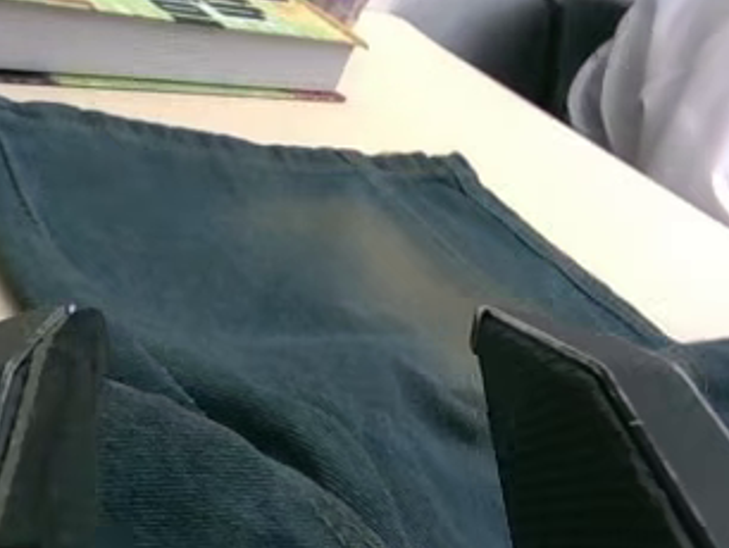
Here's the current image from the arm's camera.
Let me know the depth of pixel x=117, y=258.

26.6 cm

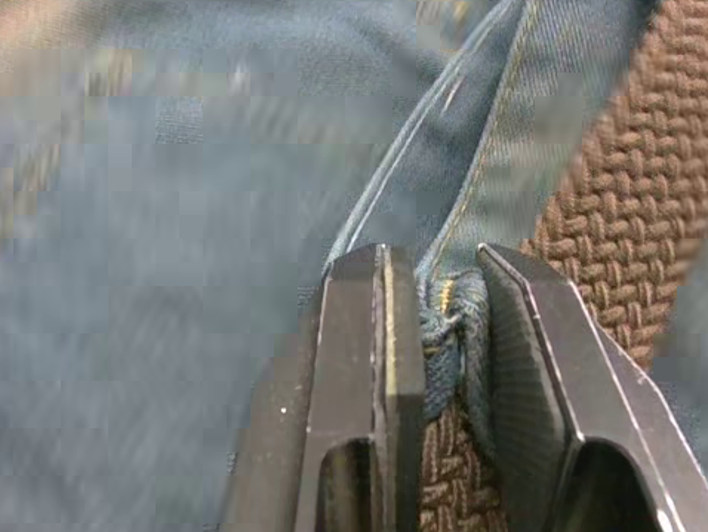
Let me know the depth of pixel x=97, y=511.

10.1 cm

